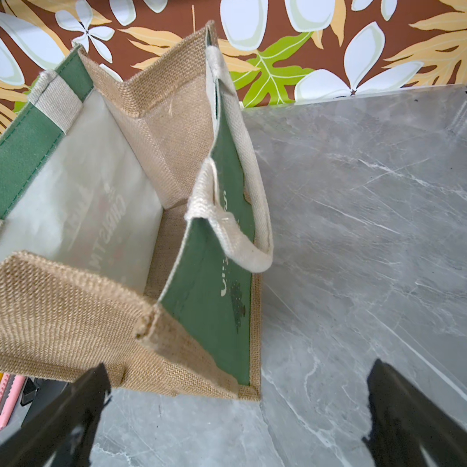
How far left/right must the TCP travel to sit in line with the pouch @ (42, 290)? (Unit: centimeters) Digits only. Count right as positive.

-9.4

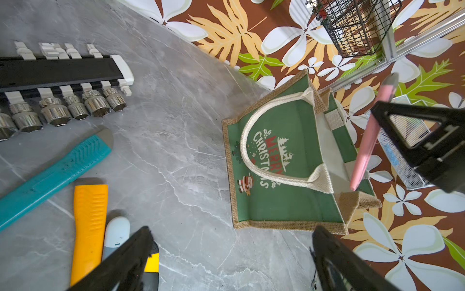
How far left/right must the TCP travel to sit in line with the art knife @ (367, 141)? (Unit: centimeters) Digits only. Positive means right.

+18.0

